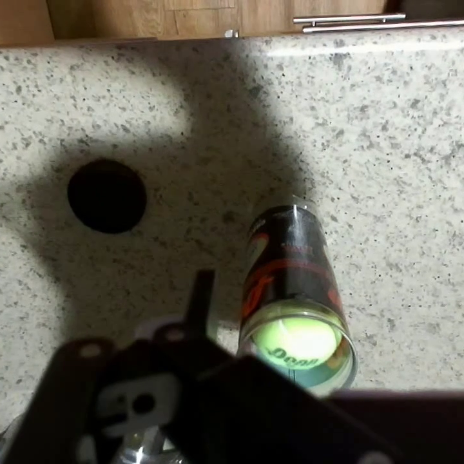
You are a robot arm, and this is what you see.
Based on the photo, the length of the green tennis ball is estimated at 5.5 centimeters.
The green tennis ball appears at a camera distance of 30.6 centimeters.
